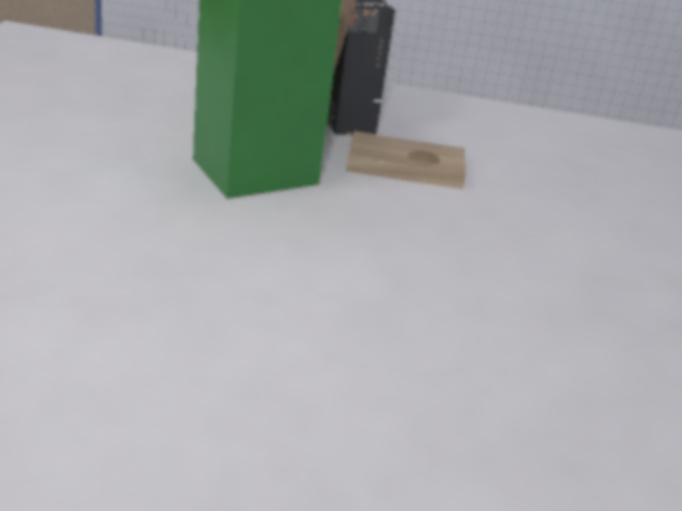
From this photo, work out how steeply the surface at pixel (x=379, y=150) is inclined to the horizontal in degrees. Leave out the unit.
1
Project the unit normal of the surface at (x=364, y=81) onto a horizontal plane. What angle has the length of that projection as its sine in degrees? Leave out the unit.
90
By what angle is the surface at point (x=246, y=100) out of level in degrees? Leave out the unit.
90
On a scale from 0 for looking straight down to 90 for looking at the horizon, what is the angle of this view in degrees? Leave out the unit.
59
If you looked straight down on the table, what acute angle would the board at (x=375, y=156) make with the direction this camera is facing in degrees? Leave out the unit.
88
